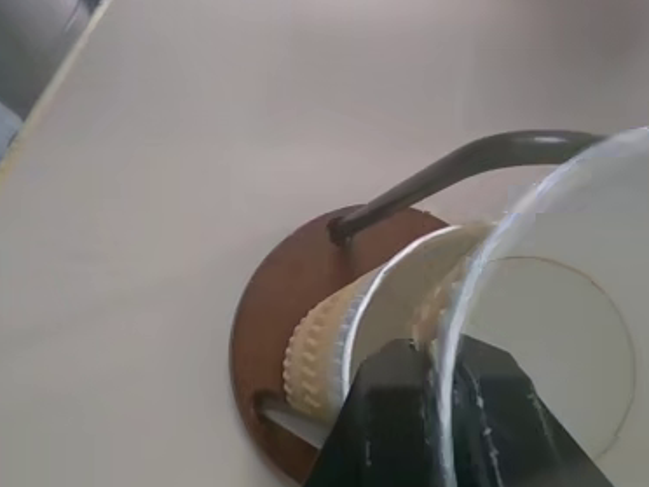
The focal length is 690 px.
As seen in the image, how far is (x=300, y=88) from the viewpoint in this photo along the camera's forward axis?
261 millimetres

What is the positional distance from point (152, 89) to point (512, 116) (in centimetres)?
14.1

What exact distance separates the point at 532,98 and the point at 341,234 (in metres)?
0.11

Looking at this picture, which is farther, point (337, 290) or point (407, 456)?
point (337, 290)

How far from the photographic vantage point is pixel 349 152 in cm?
26.2

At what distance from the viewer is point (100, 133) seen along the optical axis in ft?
0.79

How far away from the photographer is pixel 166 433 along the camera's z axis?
0.23 meters

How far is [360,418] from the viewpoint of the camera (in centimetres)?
6.9

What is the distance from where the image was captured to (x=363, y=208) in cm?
23.4

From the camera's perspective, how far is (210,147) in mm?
248

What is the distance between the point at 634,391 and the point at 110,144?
18.1 centimetres

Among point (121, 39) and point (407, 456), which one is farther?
point (121, 39)

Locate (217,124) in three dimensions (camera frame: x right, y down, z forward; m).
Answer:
(-0.038, -0.042, 0.250)

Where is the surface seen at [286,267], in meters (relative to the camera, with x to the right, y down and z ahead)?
(-0.013, 0.009, 0.241)

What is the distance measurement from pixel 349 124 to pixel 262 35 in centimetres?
4.5

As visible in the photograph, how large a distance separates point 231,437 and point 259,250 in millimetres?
65

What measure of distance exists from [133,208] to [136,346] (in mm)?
47

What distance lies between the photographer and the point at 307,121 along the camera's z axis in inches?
10.23

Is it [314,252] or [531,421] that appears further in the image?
[314,252]

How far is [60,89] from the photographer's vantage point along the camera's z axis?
24.0 centimetres

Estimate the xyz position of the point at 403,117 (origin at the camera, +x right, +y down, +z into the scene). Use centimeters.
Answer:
(3.1, -4.8, 27.0)
